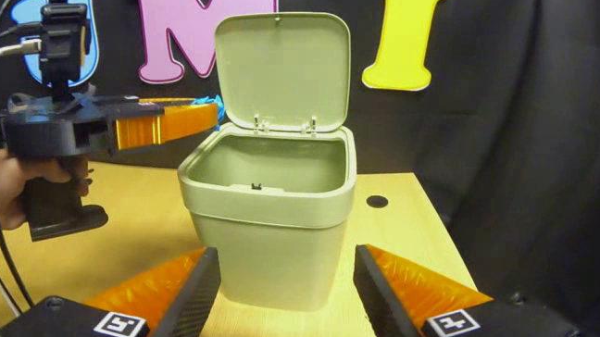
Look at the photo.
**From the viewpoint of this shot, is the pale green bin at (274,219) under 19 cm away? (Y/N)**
N

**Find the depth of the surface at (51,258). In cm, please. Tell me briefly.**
Depth: 44.5 cm.

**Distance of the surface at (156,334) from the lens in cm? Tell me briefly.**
It's roughly 7.3 cm from the lens.

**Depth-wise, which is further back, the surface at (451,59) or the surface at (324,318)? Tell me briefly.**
The surface at (451,59) is the more distant one.

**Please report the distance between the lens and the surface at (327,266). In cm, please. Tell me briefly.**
Estimated at 32.9 cm.

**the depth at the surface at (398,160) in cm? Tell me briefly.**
The depth is 76.1 cm.

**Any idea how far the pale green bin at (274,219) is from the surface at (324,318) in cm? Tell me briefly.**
Estimated: 24.8 cm.

